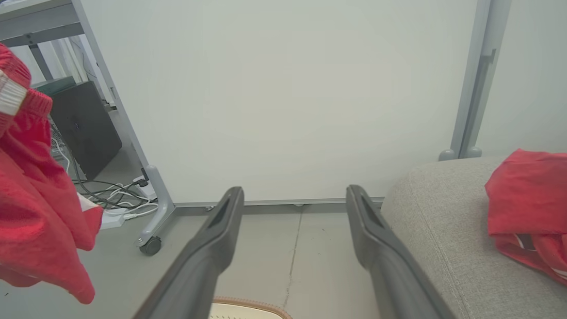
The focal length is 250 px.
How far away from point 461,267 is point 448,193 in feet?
0.444

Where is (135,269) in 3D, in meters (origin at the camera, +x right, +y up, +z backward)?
(-0.470, -0.349, -0.796)

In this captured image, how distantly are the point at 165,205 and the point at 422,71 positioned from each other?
0.927m

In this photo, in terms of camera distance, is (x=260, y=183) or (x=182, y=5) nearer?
(x=182, y=5)

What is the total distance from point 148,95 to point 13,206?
25.93 inches

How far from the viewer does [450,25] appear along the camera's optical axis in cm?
58.4

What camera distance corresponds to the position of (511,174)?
0.826ft

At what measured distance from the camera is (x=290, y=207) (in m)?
0.969

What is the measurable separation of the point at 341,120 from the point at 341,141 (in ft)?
0.215

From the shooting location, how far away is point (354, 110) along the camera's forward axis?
708 mm

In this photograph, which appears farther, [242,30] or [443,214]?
[242,30]

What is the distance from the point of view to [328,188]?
839mm

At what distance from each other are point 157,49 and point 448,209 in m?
0.764

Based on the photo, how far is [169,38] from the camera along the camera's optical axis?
68.0cm

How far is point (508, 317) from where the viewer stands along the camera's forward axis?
0.700ft

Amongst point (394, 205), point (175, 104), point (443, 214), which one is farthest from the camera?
point (175, 104)

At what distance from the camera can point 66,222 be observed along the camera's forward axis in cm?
21.3

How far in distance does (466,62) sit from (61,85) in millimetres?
1848

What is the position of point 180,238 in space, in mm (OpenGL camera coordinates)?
(-366, -282, -897)

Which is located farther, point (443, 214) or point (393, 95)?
point (393, 95)

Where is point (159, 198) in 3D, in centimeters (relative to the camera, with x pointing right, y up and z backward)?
(-45.5, -14.5, -93.4)

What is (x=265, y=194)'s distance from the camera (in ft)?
2.902

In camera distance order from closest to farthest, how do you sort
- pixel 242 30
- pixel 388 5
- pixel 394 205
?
pixel 394 205 < pixel 388 5 < pixel 242 30
